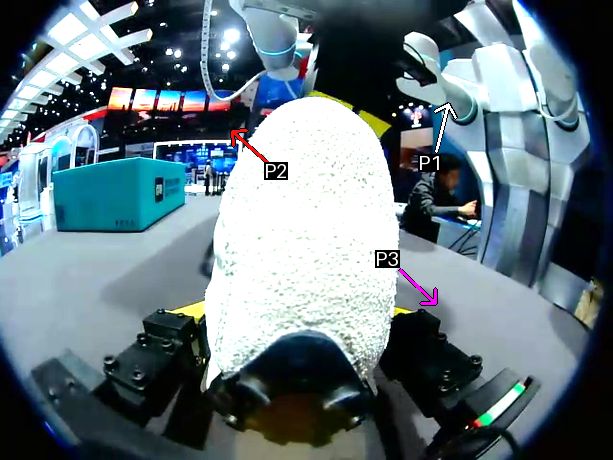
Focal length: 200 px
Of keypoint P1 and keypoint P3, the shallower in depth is keypoint P3.
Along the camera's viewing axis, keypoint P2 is 4.89 m out.
